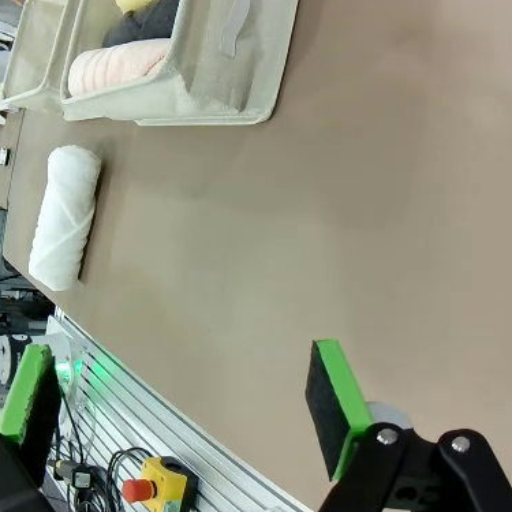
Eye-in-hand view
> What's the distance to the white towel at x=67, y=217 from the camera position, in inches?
Maybe 27.9 inches.
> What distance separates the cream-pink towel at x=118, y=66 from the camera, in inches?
I'd estimate 19.6 inches.
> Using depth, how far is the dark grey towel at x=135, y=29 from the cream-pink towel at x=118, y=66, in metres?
They're about 0.073 metres apart.
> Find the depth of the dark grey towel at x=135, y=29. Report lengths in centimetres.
Somewhere near 53.5 centimetres.
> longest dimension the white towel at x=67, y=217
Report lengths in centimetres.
Roughly 22.2 centimetres.
